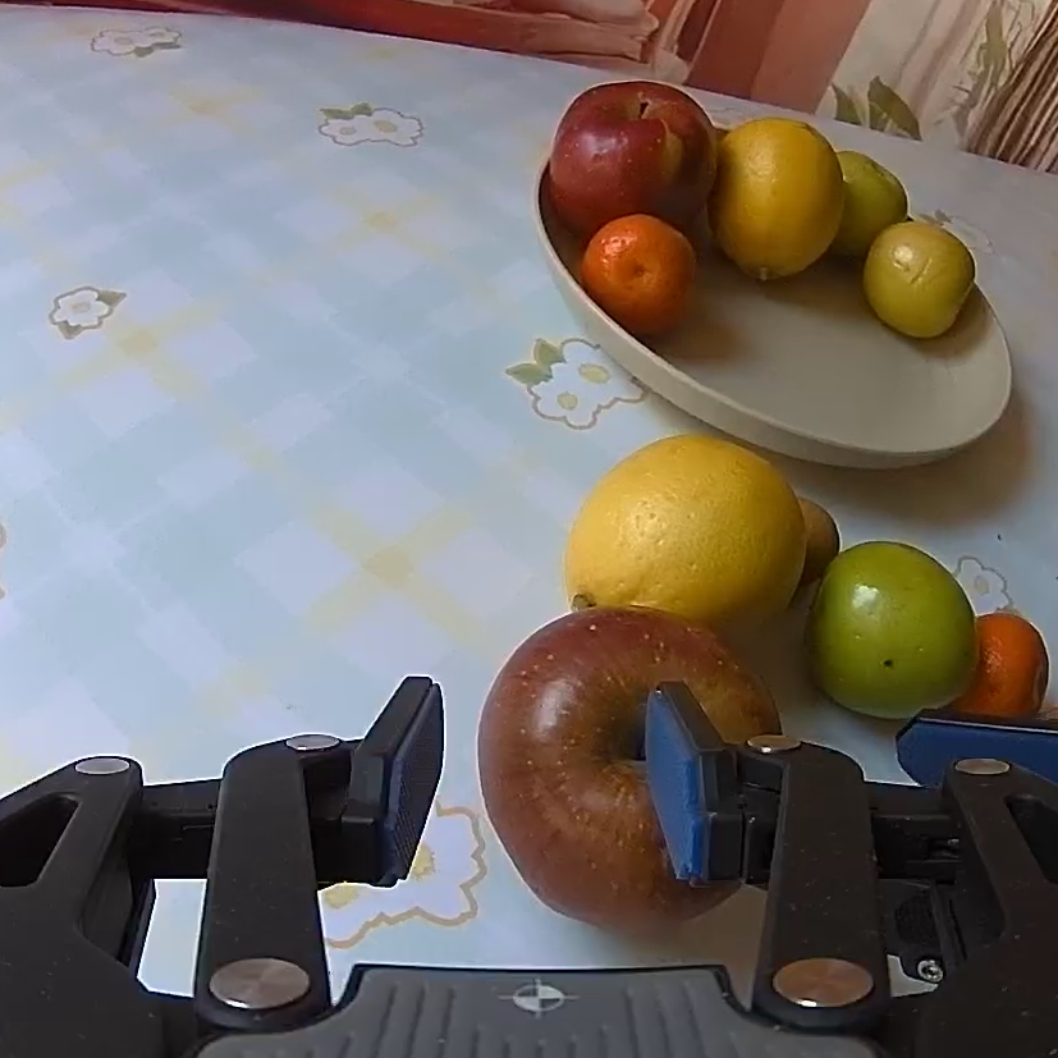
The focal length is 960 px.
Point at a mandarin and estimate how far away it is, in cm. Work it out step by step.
Location: (640, 270)
Opposite edges: (593, 232), (688, 308)
Apparent size = √((688 − 593)² + (308 − 232)²) = 122 px
Real size ≈ 4.0 cm
Distance = focal length × real size / apparent size = 960 × 4.0 / 122 = 31.5 cm
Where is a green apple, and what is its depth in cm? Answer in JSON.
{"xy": [893, 628], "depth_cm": 22.4}
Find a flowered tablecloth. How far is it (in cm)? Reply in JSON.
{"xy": [49, 379], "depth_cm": 25.6}
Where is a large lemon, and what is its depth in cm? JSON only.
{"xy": [682, 532], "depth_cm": 21.3}
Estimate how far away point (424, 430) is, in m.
0.281
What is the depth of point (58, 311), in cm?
27.5
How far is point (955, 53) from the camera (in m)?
0.620
